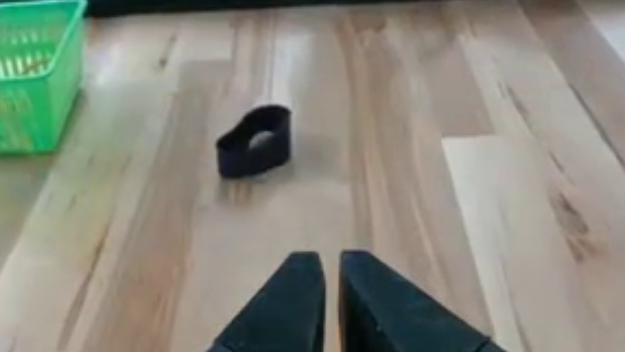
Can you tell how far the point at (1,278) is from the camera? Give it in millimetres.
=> Approx. 325 mm
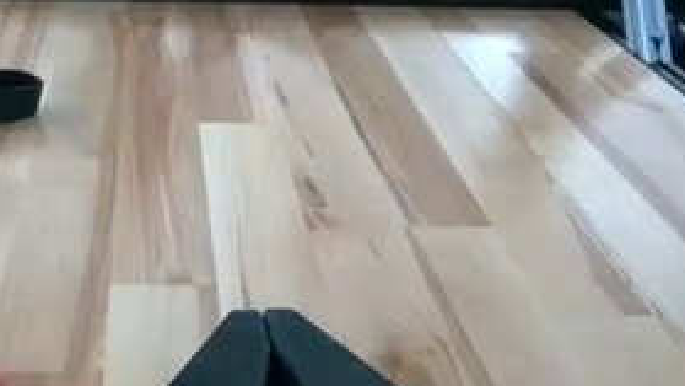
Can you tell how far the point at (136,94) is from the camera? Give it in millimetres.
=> Approx. 461 mm
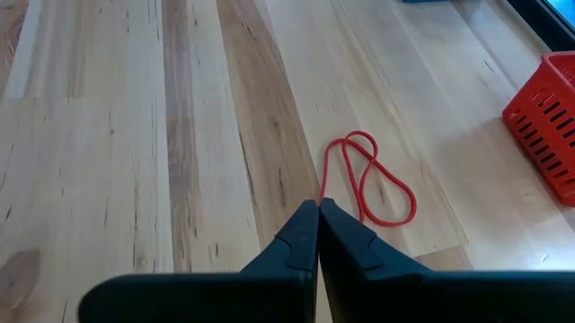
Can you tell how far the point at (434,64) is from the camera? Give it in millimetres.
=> Approx. 270 mm
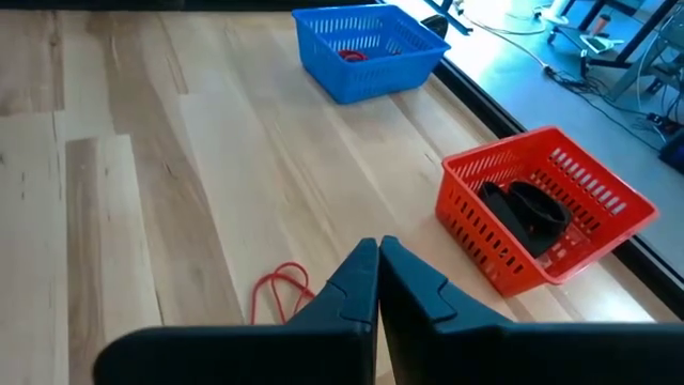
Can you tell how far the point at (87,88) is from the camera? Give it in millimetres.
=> Approx. 313 mm
